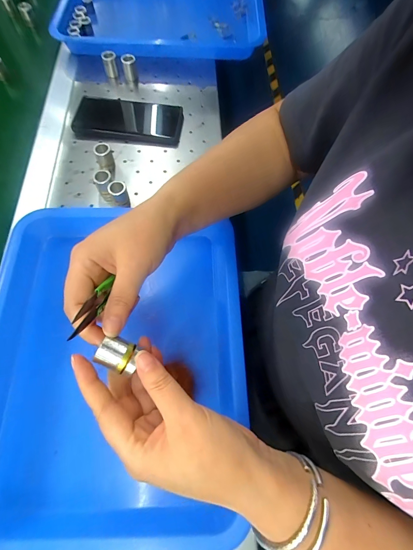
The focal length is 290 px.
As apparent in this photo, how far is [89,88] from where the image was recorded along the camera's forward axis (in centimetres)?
47.7

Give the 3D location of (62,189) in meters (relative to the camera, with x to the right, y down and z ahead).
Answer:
(-0.205, -0.121, 0.401)

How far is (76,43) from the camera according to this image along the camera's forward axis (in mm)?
507

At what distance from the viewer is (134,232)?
20.9 cm

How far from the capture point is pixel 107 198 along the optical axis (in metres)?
0.396

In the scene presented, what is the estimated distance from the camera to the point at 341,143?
22.6 cm

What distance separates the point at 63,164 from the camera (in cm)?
41.3

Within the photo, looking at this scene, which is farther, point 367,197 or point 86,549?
point 86,549

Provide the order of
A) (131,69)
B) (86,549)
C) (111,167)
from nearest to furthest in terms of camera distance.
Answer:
(86,549) → (111,167) → (131,69)

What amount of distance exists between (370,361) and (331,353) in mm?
31

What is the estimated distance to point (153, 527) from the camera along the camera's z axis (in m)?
0.237

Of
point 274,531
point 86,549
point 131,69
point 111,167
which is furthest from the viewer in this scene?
point 131,69

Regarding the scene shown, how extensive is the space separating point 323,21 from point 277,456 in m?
2.829

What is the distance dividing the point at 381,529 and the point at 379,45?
1.068 ft

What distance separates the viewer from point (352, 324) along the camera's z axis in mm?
205

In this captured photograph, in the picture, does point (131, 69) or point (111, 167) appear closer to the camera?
point (111, 167)

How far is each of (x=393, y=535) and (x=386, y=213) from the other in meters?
0.207

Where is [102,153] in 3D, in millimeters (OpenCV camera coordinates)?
(-146, -168, 394)

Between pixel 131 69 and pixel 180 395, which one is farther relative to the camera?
pixel 131 69

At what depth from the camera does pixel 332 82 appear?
24.8 centimetres

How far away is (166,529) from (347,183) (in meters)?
0.304

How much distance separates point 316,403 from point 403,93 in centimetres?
22.1

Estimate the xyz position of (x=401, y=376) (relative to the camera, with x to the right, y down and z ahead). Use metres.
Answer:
(0.114, 0.059, 0.176)
